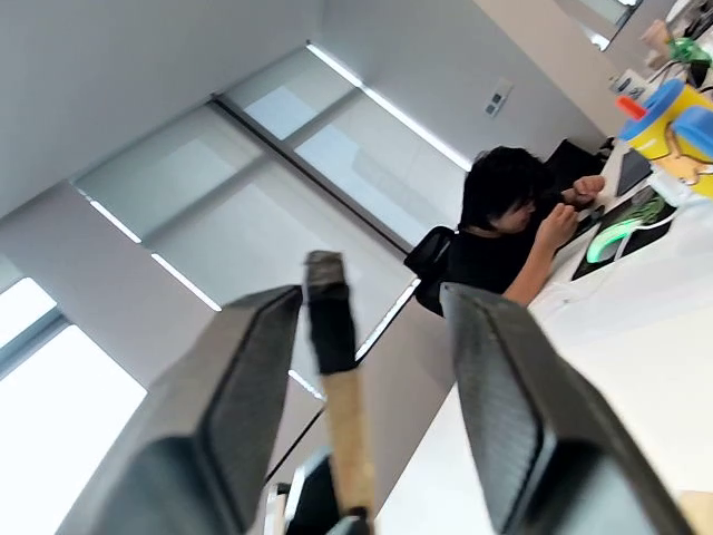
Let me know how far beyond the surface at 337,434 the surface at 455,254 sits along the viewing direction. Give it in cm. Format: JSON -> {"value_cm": 109.4}
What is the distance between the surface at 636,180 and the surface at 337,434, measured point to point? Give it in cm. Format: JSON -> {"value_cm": 110.1}
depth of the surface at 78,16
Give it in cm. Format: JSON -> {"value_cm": 136.5}
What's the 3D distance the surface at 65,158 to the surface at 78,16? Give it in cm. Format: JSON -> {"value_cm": 68.8}
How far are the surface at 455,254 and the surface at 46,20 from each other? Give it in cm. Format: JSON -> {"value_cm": 183.4}
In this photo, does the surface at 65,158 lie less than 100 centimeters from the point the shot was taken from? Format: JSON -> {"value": false}
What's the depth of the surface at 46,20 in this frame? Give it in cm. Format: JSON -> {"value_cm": 128.1}
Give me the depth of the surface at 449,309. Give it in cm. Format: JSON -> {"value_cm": 9.6}
